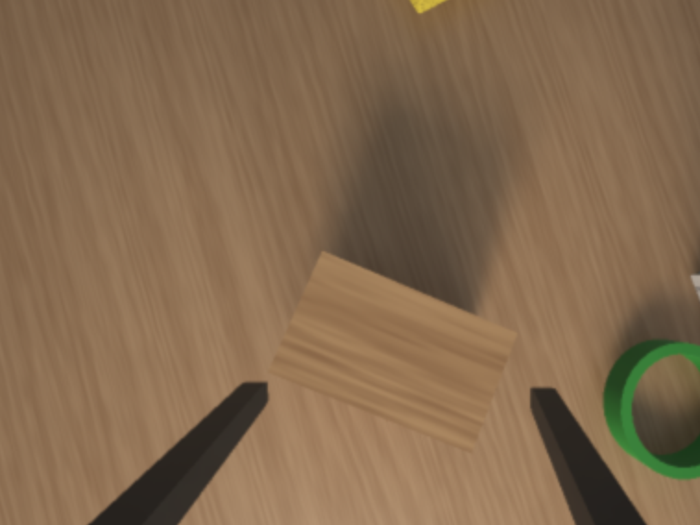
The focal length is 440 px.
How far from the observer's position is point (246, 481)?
0.31 m

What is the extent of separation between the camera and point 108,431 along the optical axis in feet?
1.04

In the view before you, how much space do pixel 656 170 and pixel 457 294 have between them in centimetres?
18.3

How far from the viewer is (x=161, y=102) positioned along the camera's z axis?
32.9 centimetres

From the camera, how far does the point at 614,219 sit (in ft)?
0.98

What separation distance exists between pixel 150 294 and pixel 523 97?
298 millimetres

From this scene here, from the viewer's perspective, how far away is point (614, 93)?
0.30m

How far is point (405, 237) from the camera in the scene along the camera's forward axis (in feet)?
1.02

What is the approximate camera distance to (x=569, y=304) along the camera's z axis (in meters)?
0.30

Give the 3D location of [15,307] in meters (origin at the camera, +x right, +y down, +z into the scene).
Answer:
(-0.207, 0.028, 0.327)

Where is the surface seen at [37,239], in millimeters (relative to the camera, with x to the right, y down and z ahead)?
(-196, -16, 329)

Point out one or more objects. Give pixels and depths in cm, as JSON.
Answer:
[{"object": "block", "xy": [394, 352], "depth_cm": 21.4}]

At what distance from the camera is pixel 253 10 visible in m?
0.33
